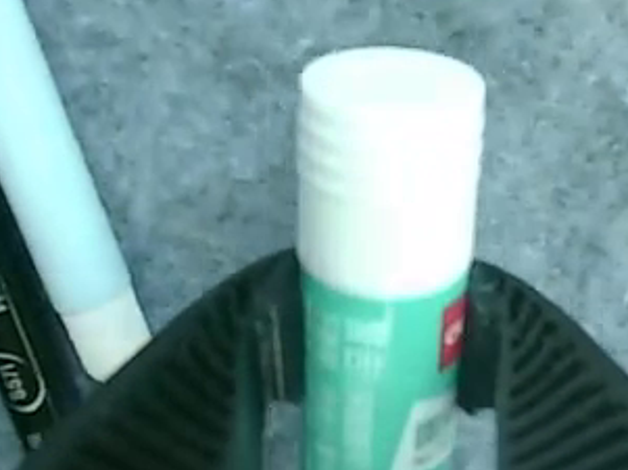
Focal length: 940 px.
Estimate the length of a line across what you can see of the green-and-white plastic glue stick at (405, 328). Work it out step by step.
Real size: about 2.0 cm
Opposite edges: (305, 326), (462, 330)
Size in pixels = sqrt((462 - 305)^2 + (330 - 326)^2) = 157 px
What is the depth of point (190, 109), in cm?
14.5
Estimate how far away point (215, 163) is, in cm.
14.7
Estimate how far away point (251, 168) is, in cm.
14.8
